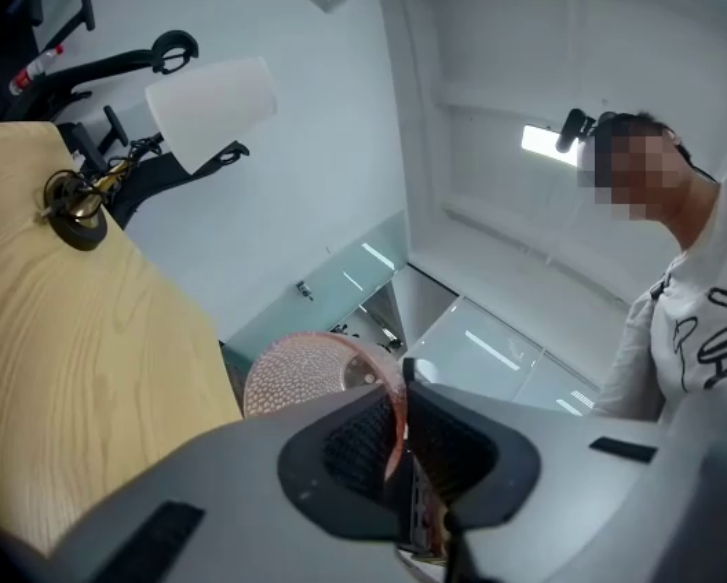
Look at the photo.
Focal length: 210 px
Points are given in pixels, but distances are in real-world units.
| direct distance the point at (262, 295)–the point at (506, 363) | 2.3 metres. |
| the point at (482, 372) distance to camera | 1.7 metres. |
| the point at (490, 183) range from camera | 2.1 metres. |
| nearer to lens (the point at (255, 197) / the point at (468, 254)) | The point at (255, 197). |
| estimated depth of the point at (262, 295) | 1.7 metres. |
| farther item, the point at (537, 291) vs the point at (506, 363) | The point at (537, 291). |
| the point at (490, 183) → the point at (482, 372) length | 2.2 metres. |
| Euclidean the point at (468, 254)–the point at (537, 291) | 1.0 metres. |
